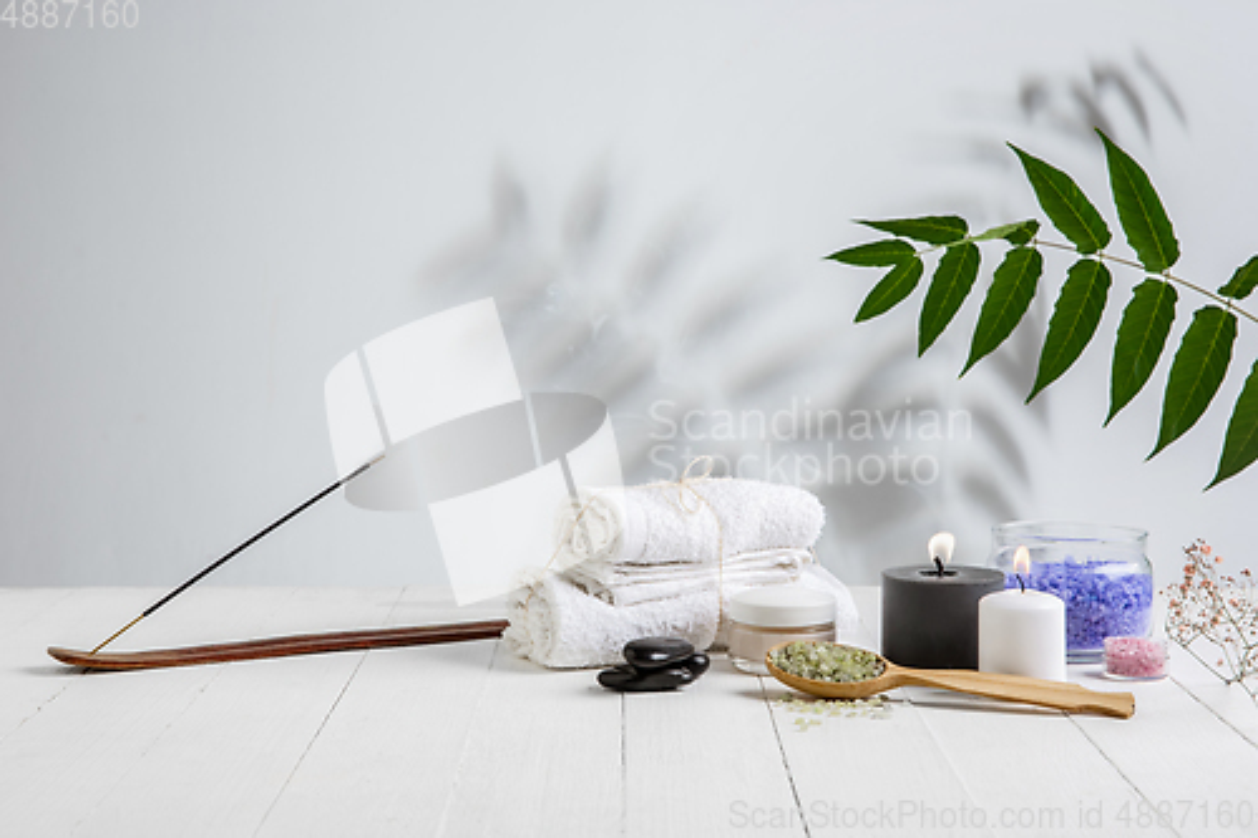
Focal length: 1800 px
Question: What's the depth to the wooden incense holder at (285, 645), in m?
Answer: 1.083m.

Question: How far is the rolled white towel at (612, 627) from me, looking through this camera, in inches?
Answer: 40.9in.

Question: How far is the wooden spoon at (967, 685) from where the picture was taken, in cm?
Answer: 96.1cm.

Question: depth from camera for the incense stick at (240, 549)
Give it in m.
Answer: 1.057m.

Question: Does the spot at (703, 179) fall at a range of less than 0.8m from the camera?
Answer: No.

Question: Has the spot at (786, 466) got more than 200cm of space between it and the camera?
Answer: No.

